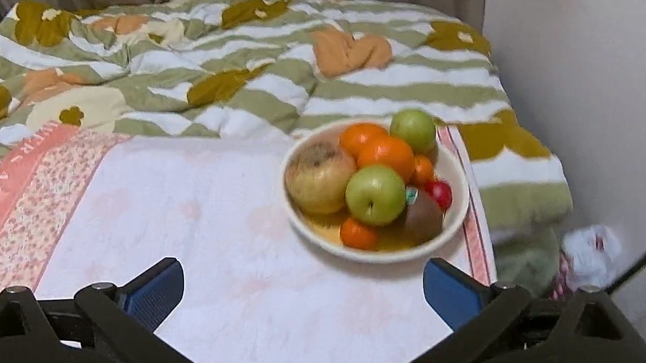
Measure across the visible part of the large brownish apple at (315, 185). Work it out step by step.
Real span ≈ 7.7 cm
Endpoints: (306, 216), (329, 142)
Span in the image = sqrt((329 - 306)^2 + (216 - 142)^2) = 77 px
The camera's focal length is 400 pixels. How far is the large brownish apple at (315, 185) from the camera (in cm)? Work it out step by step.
Depth = focal length * real span / span in the image = 400 * 7.7 / 77 = 40.0 cm
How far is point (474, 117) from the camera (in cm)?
81.4
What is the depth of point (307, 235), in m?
0.360
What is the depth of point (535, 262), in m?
0.625
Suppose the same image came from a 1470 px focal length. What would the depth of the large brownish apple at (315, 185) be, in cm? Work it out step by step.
Depth = focal length * real span / span in the image = 1470 * 7.7 / 77 = 147.0 cm
